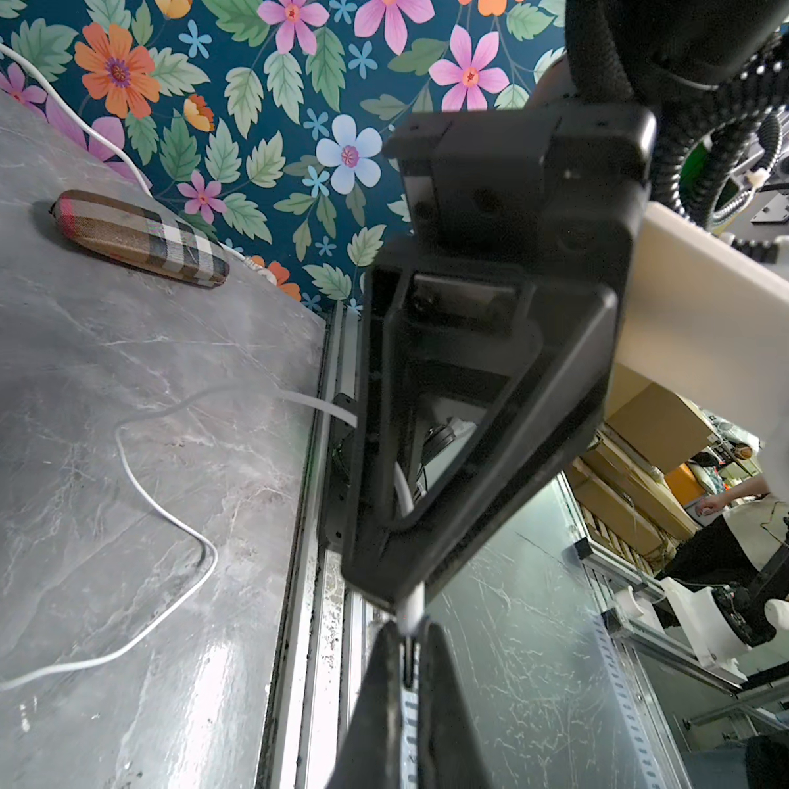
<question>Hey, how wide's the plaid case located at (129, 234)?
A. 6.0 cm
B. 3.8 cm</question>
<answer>A</answer>
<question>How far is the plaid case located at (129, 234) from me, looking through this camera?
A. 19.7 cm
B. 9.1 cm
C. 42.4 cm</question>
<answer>C</answer>
